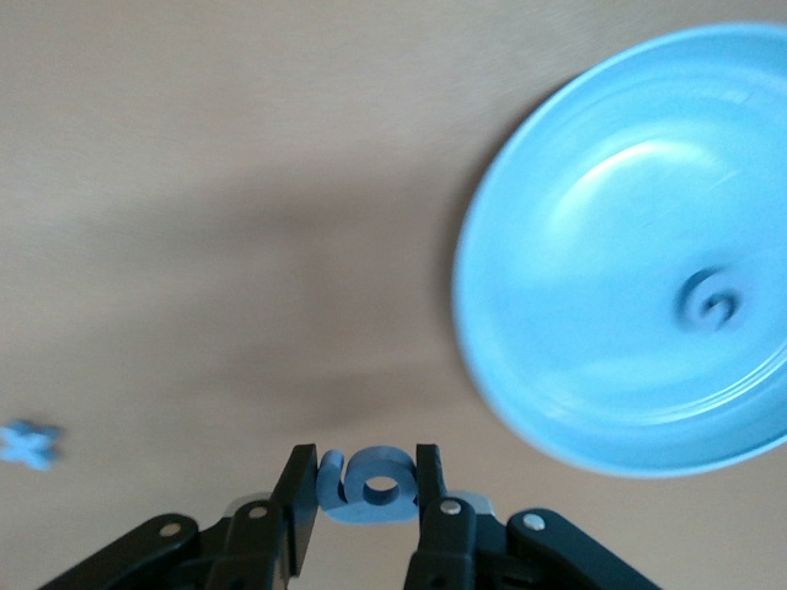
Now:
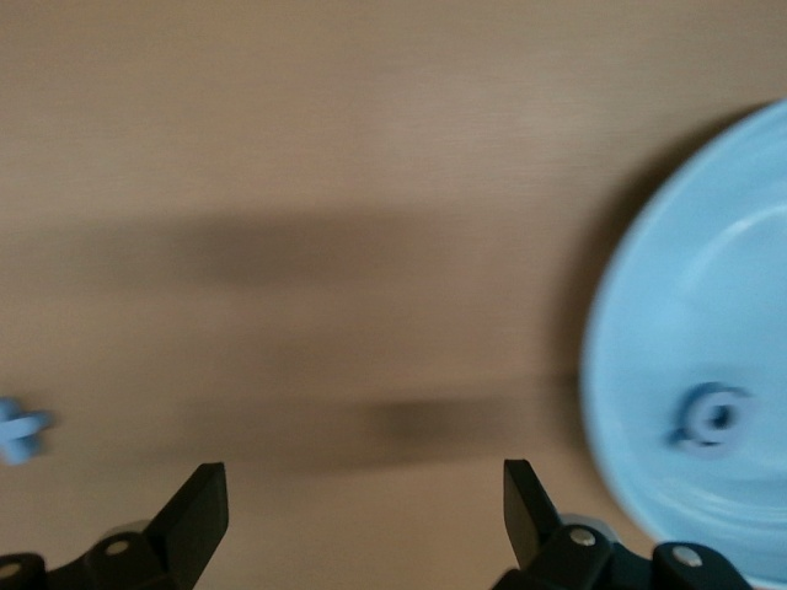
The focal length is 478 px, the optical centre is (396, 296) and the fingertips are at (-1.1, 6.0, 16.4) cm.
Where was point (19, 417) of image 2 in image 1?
[34, 434]
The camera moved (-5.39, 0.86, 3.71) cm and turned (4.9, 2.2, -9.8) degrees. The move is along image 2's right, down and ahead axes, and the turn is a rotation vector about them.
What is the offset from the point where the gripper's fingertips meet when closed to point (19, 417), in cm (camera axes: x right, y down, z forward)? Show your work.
In image 1: (34, 434)
Lens distortion: small
Corrected for the turn = (34, 434) rotated by (-4.9, -2.2, 9.8) degrees = (-28, 415)
Parallax in x = -28 - 19 = -47 px
Pixels from centre = -28 - 396 = -424 px
Depth = (focal length * move right - pixels from centre * move ahead) / parallax = (478 * (-5.39) - (-424) * 3.71) / (-47) = (-2576.42 - (-1573.04)) / (-47) = -1003.38 / (-47) = 21.3 cm
Right of the camera ≈ -17.0 cm
Down from the camera ≈ 5.4 cm
From the fingertips = (right, down, depth) - fingertips = (-17.0, 5.4, 21.3) - (-1.1, 6.0, 16.4) = (-15.9, -0.6, 4.9) cm
If I closed now, would that point be between the fingertips? no
